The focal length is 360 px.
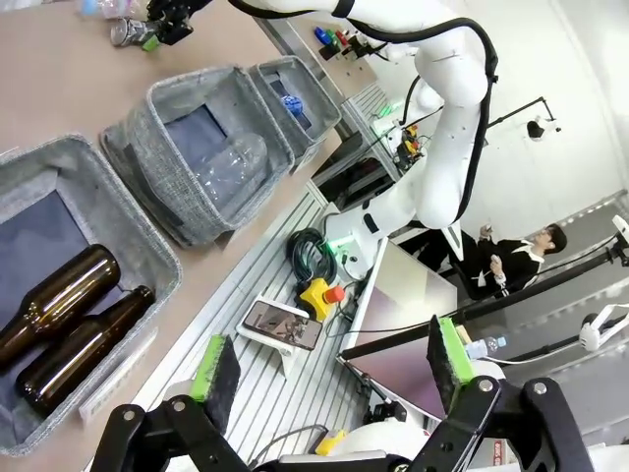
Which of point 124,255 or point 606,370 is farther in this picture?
point 606,370

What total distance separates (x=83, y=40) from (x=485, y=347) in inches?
59.37

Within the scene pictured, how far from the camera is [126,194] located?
1.182 ft

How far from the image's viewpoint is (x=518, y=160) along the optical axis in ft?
10.428

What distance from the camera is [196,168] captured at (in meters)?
0.551

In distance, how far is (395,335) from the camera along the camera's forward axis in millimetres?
664

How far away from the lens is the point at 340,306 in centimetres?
96.8

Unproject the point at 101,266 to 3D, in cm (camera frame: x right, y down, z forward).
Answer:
(-21.7, 2.6, 31.8)

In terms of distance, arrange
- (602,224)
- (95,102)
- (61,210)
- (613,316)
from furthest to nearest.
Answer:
(602,224) > (613,316) > (95,102) > (61,210)

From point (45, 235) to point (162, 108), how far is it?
0.250 meters

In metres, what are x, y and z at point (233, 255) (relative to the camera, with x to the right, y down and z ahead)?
(-0.130, 0.022, 0.560)

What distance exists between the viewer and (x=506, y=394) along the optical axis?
92 millimetres

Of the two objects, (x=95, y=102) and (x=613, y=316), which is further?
(x=613, y=316)

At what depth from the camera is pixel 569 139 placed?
2.863 m

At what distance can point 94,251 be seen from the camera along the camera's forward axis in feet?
1.051

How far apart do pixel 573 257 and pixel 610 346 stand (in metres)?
1.078

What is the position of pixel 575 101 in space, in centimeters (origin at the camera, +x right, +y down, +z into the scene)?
(254.9, -136.8, 264.0)

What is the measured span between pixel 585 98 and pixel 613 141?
59.2cm

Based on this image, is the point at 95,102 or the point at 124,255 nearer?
the point at 124,255

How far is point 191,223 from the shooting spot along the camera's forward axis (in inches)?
17.72

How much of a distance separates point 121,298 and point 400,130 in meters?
1.904

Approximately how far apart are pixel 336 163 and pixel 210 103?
1562 millimetres

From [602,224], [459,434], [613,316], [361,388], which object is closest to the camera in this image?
[459,434]
